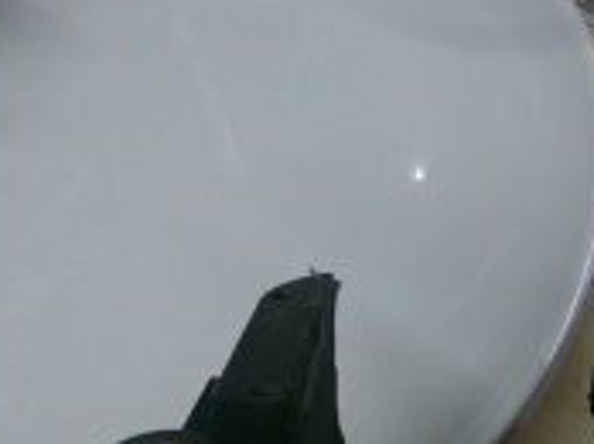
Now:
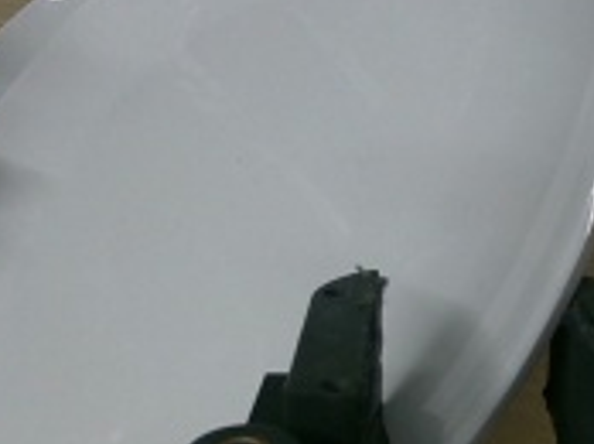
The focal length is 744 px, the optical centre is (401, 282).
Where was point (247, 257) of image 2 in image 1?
hidden
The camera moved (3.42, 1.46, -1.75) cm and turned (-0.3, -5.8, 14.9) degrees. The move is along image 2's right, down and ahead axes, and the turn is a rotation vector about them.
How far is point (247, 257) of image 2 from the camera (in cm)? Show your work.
In image 1: hidden, so can't triangulate
Depth by eye ≈ 16.8 cm
